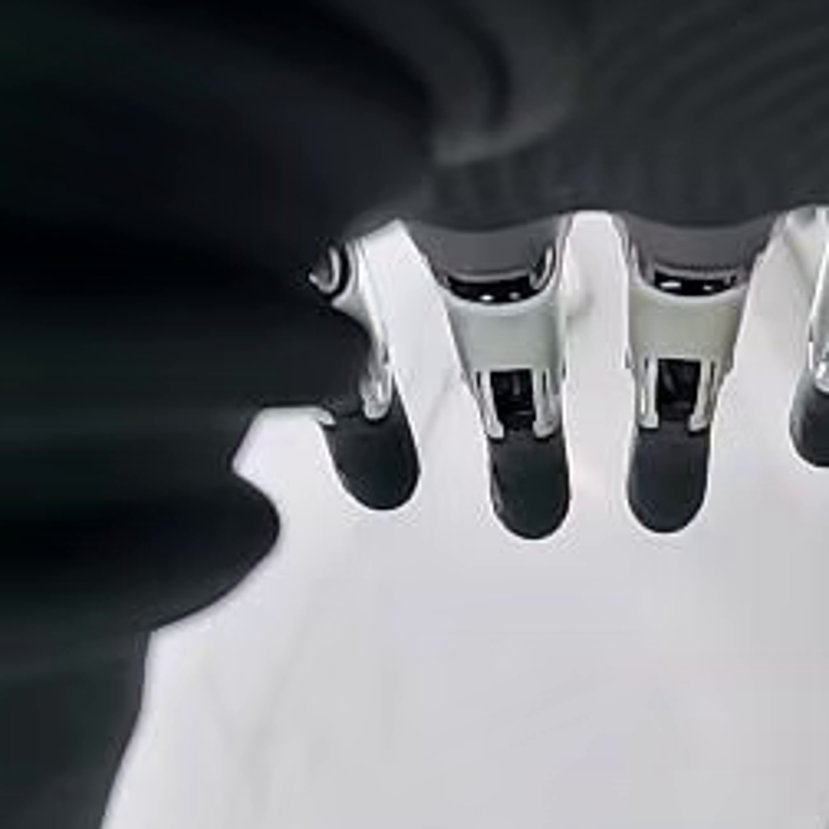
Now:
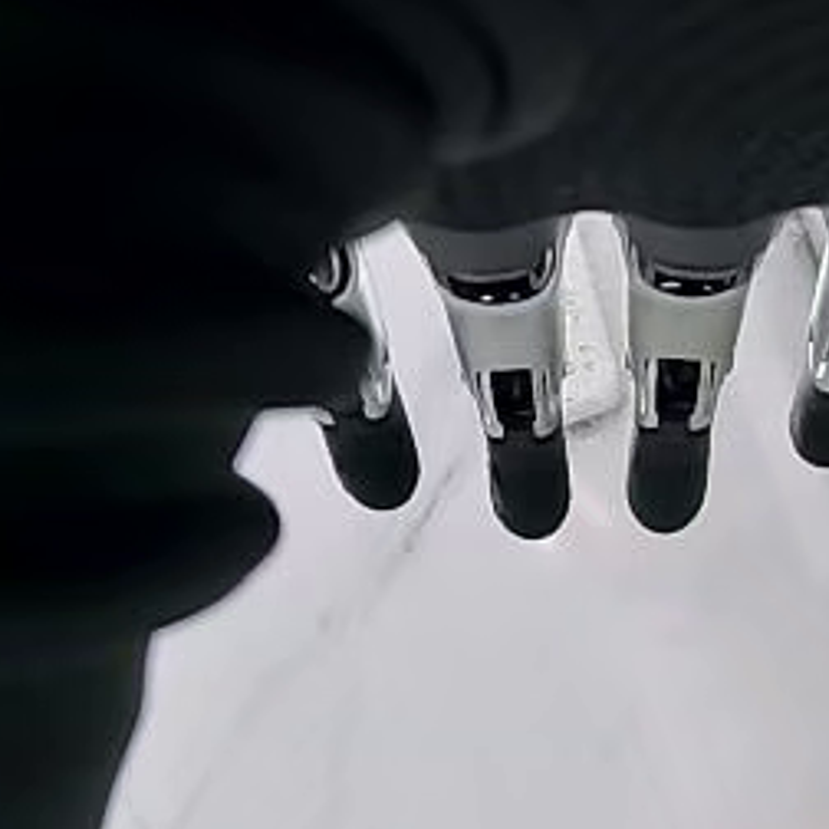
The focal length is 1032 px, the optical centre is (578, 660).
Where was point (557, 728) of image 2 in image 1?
[565, 588]
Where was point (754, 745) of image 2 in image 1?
[733, 576]
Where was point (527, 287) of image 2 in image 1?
on the gripper
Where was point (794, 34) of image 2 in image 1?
on the gripper
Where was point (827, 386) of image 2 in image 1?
on the gripper
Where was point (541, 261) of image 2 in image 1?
on the gripper
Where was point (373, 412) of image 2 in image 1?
on the gripper
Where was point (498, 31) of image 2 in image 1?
on the gripper
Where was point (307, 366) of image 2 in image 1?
on the gripper
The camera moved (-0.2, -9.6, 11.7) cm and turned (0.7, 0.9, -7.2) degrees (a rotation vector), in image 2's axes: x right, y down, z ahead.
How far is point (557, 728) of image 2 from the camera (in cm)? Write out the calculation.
Same point in image 1: (565, 588)
Lens distortion: small
Without the rotation = (565, 588) rotated by (-0.7, -0.9, 7.2) degrees = (557, 599)
Parallax in y = 599 - 728 = -129 px
Pixels from centre = 599 - 660 = -61 px
Depth = (focal length * move down - pixels from centre * move ahead) / parallax = (1032 * (-9.6) - (-61) * 11.7) / (-129) = (-9907.2 - (-713.7)) / (-129) = -9193.5 / (-129) = 71.3 cm
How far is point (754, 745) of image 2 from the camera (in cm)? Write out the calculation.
Same point in image 1: (733, 576)
Lens distortion: small
Without the rotation = (733, 576) rotated by (-0.7, -0.9, 7.2) degrees = (725, 608)
Parallax in y = 608 - 745 = -137 px
Pixels from centre = 608 - 660 = -52 px
Depth = (focal length * move down - pixels from centre * move ahead) / parallax = (1032 * (-9.6) - (-52) * 11.7) / (-137) = (-9907.2 - (-608.4)) / (-137) = -9298.8 / (-137) = 67.9 cm
